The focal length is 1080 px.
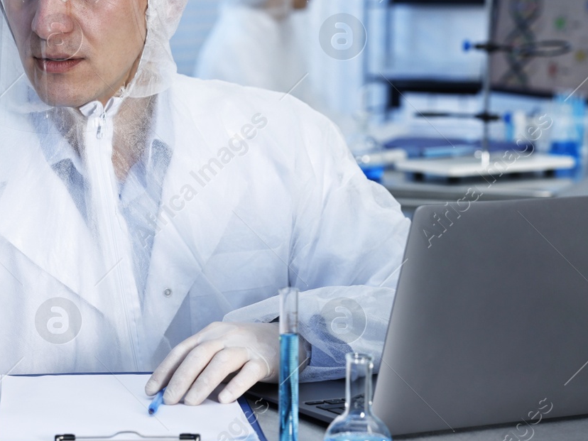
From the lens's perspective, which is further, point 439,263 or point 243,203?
point 243,203

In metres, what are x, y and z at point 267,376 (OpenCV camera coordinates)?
(-0.03, 0.16, 1.13)

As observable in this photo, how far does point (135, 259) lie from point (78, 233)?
0.09m

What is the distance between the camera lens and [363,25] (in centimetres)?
460

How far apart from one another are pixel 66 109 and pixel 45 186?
0.11 meters

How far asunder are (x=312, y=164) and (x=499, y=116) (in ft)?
4.35

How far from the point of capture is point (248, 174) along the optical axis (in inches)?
63.0

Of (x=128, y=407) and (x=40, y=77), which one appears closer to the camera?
(x=128, y=407)

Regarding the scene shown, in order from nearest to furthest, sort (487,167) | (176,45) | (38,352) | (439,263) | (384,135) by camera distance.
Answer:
(439,263) → (38,352) → (487,167) → (384,135) → (176,45)

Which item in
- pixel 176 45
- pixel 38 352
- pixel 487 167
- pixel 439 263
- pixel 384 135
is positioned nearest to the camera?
pixel 439 263

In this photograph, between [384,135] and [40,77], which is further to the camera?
[384,135]

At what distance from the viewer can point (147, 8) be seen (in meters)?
1.52

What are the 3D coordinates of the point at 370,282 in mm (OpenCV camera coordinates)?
(95, 78, 1376)

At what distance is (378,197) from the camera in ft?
5.18

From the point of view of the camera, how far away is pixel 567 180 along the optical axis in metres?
2.69

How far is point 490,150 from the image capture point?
290 cm

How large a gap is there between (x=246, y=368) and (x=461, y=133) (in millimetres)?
2488

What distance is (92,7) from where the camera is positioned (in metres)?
1.44

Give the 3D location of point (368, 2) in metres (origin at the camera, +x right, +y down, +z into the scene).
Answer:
(0.31, -0.92, 4.55)

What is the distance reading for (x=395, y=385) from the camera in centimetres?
96

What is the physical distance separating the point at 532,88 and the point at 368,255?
6.46 feet

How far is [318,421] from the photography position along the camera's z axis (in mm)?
1034

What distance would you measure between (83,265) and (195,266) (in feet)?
0.54
